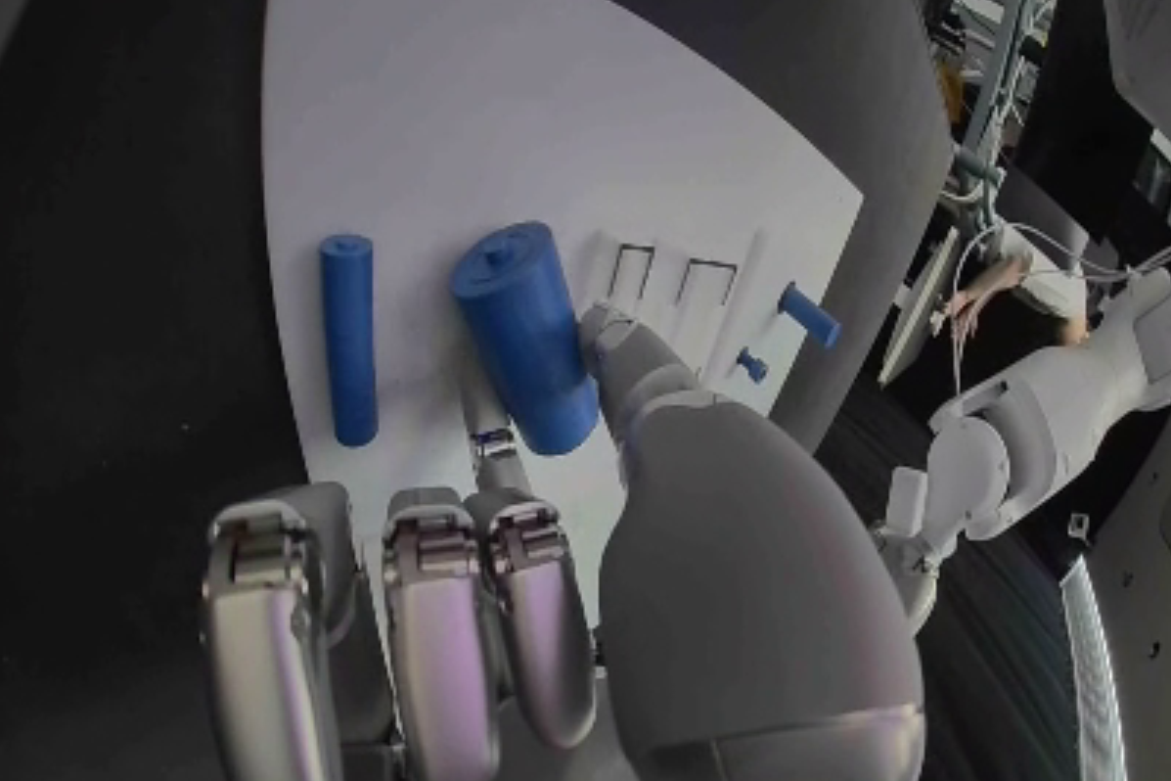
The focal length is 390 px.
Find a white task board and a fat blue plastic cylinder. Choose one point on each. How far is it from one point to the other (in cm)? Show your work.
White task board: pixel (476, 71), depth: about 8.8 cm
Fat blue plastic cylinder: pixel (526, 333), depth: about 11.5 cm
Gap in the image plane: about 5.8 cm
Depth gap = 11.5 - 8.8 = 2.7 cm
Total distance = sqrt(gap in the image plane^2 + depth gap^2) = sqrt(5.8^2 + 2.7^2) = 6.4 cm
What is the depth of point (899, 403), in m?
2.187
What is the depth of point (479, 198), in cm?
10.9
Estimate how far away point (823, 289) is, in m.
0.313
